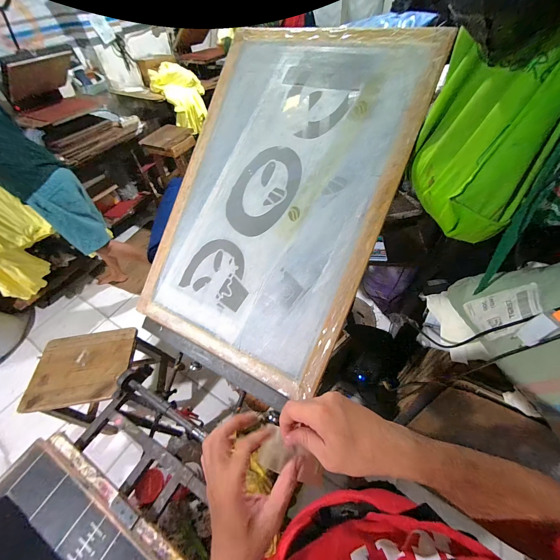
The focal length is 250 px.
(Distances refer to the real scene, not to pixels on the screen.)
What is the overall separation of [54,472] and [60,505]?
3.22 inches

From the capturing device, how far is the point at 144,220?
8.457ft

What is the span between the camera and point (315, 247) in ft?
1.91

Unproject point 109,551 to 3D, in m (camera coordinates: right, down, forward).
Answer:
(-0.364, 0.578, 0.534)

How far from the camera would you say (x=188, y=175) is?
0.72 m

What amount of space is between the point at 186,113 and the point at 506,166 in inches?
96.81

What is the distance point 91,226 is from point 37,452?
1.26 m

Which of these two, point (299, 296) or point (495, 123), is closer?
point (495, 123)

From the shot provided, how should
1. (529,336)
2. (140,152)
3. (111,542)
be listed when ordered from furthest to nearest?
(140,152) > (111,542) > (529,336)

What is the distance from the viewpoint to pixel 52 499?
58.7cm

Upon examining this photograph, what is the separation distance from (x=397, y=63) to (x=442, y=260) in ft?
2.01

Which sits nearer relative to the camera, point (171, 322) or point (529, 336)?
point (529, 336)

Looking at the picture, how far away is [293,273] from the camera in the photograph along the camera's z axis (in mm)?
599

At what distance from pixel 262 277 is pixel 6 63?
2228 millimetres

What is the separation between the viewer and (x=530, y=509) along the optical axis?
0.25 m

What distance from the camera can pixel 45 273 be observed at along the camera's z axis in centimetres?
173.5

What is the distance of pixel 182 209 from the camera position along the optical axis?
2.363 feet

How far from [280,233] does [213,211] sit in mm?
212

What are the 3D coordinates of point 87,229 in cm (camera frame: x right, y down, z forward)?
(-115.0, -30.1, 149.9)

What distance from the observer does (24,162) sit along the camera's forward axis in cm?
132.4

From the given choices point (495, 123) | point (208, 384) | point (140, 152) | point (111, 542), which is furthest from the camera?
point (140, 152)

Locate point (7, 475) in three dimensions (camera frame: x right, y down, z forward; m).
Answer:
(-0.679, 0.487, 0.623)

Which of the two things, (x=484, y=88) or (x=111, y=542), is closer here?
(x=484, y=88)
